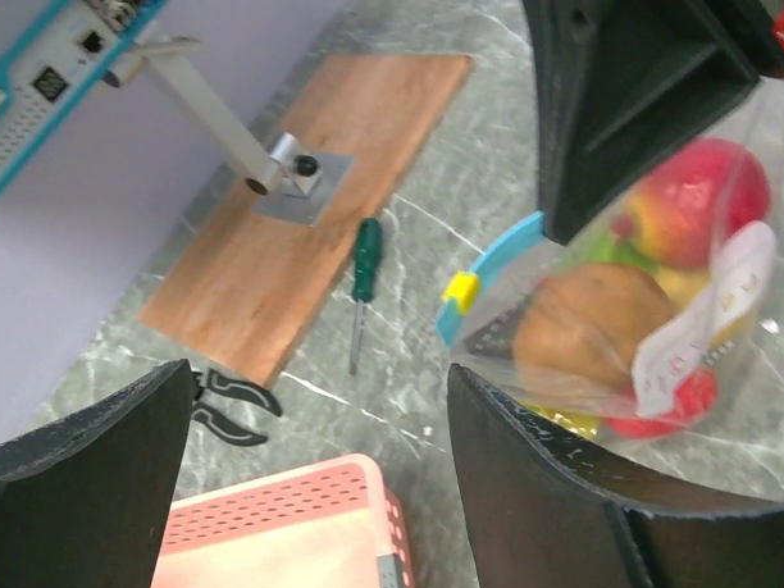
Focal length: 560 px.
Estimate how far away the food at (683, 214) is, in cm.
30.3
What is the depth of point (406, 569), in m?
0.361
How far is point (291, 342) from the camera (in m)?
0.524
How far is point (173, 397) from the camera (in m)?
0.132
